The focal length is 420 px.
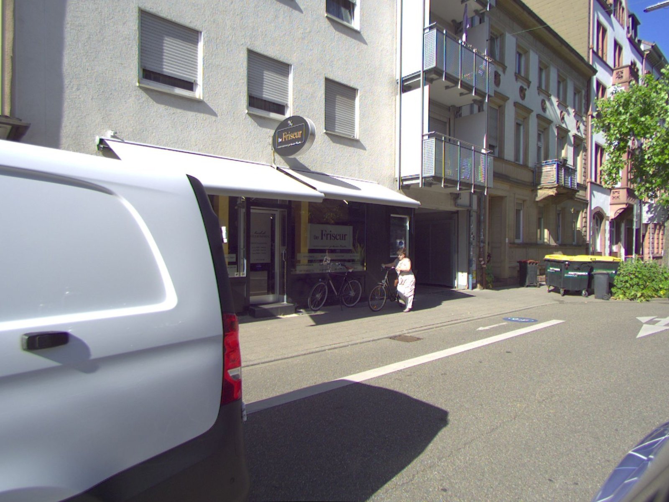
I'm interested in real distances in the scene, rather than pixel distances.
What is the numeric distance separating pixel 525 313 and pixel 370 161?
5.43 meters

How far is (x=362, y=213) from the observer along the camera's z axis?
11.5 metres

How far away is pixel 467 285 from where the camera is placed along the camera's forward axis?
15172 millimetres

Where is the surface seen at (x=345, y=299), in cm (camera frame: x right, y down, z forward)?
(27, 111, 1001)

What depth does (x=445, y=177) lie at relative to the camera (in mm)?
11808

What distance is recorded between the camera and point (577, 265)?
14566 millimetres

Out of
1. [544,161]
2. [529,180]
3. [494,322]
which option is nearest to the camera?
[494,322]

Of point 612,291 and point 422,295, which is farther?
point 612,291

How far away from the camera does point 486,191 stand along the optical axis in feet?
51.8

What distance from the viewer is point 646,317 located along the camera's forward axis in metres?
10.0

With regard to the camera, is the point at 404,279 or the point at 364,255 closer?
the point at 404,279

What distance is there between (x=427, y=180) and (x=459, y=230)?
13.8 feet

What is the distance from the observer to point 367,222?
1137 cm

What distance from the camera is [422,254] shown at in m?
16.5

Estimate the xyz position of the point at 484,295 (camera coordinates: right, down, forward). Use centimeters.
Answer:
(475, 133, 1344)

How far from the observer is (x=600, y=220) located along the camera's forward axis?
25.8 metres

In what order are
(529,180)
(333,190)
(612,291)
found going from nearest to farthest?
(333,190) → (612,291) → (529,180)

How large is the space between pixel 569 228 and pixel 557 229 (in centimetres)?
150

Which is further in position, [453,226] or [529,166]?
[529,166]

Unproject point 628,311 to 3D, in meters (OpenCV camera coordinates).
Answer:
(7.51, 1.47, 11.11)

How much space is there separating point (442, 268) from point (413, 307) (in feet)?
18.0

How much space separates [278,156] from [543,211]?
50.1 ft

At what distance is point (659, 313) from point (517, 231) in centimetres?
754
